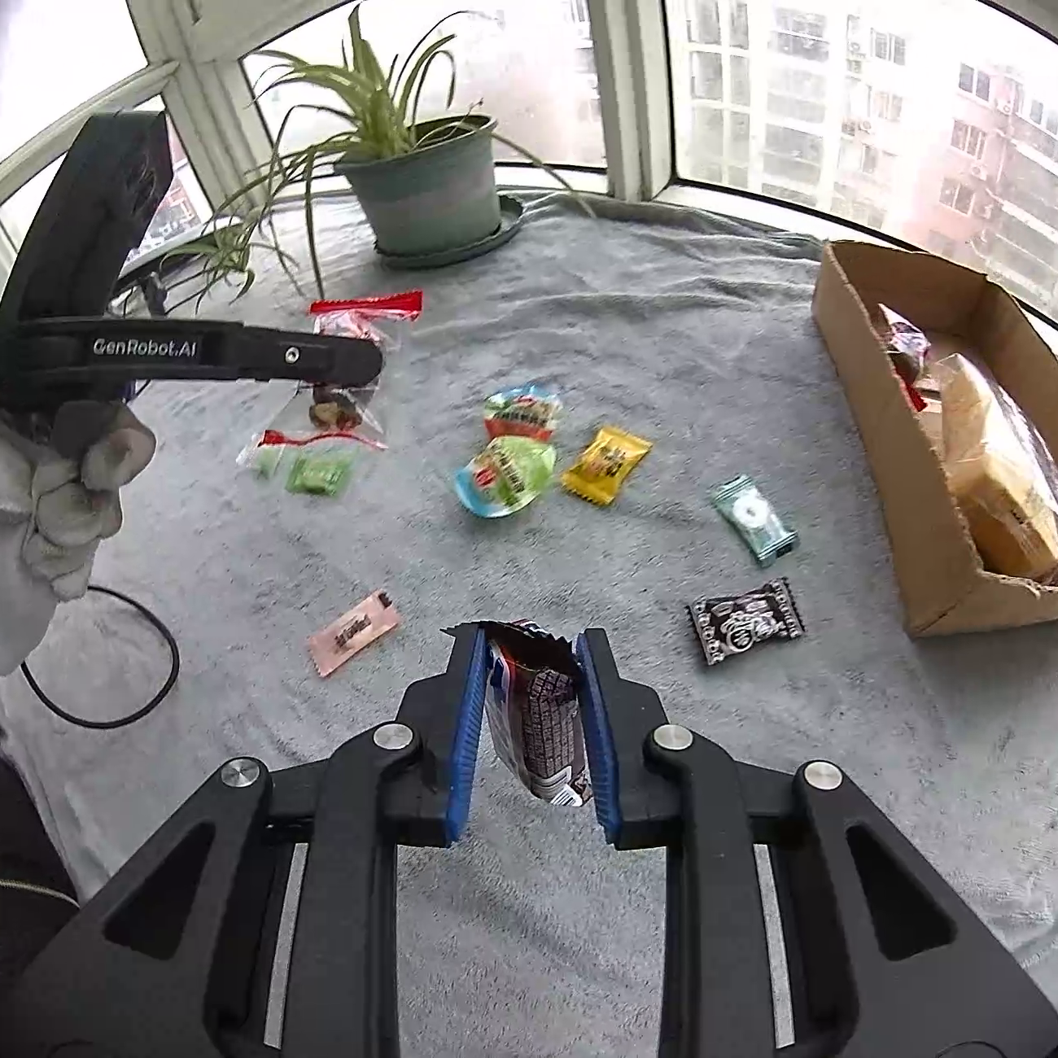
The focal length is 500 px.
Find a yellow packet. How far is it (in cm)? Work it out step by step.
Position in the image: (610, 456)
Edges: (586, 449), (625, 477)
Apparent size = sqrt((625 - 586)**2 + (477 - 449)**2) = 48 px
Physical size ~ 2.5 cm
Depth = focal length * physical size / apparent size = 500 * 2.5 / 48 = 26.0 cm
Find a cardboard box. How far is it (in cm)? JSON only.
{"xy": [950, 592], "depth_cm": 14.6}
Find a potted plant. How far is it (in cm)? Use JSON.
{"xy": [421, 177], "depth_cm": 33.2}
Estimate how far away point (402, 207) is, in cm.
35.8
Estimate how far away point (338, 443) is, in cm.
29.9
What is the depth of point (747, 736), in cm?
17.2
